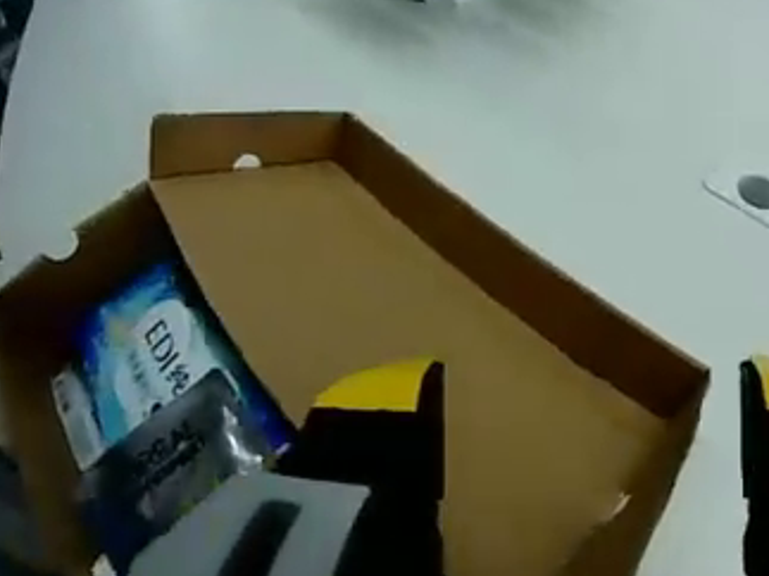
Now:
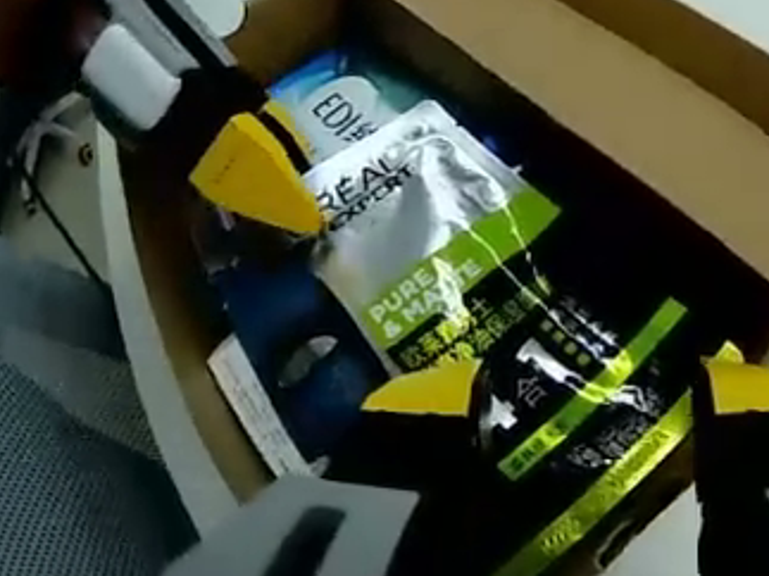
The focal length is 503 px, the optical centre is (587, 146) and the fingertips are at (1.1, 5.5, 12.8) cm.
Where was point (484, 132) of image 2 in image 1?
[258, 404]
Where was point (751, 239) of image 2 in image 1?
[484, 527]
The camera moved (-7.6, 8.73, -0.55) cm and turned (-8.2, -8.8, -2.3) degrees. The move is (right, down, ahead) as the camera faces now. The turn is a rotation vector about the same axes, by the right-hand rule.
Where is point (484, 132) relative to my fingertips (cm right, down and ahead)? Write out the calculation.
In image 1: (258, 404)
Lens distortion: too large to triangulate
Estimated depth ~ 20.3 cm
Right of the camera = (x - centre x) * depth / focal length = (484 - 587) * 20.3 / 503 = -4.2 cm
Down from the camera = (y - centre y) * depth / focal length = (132 - 146) * 20.3 / 503 = -0.6 cm
From the fingertips = (right, down, depth) - fingertips = (-4.2, -0.6, 20.3) - (1.1, 5.5, 12.8) = (-5.3, -6.1, 7.5) cm
Between the fingers? no
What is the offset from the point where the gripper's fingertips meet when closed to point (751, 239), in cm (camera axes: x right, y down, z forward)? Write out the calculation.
In image 1: (484, 527)
Lens distortion: too large to triangulate
Estimated depth ~ 15.5 cm
Right of the camera ~ 5.3 cm
Down from the camera ~ 3.0 cm
From the fingertips = (right, down, depth) - fingertips = (5.3, 3.0, 15.5) - (1.1, 5.5, 12.8) = (4.2, -2.5, 2.7) cm
Between the fingers? no
